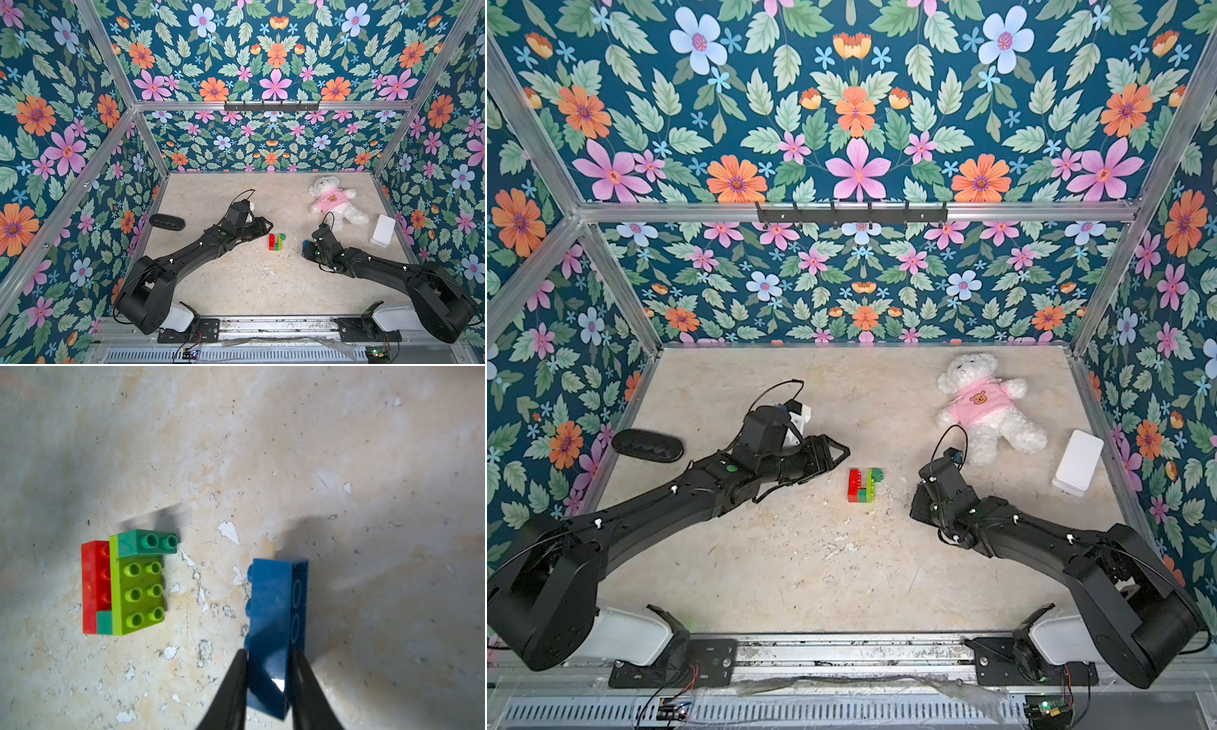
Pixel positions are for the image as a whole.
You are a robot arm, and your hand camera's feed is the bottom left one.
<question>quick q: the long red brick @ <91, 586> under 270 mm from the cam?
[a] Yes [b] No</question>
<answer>[a]</answer>
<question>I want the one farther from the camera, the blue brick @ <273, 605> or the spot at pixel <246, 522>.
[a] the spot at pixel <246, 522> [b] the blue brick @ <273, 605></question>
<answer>[a]</answer>
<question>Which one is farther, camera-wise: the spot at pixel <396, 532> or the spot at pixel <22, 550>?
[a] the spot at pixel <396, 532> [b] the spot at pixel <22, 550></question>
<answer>[b]</answer>
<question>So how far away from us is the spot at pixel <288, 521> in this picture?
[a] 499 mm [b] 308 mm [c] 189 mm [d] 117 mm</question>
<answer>[d]</answer>
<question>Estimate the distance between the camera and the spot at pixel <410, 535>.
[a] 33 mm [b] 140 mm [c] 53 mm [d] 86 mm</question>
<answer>[d]</answer>
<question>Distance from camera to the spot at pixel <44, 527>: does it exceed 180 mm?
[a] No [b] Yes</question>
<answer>[b]</answer>
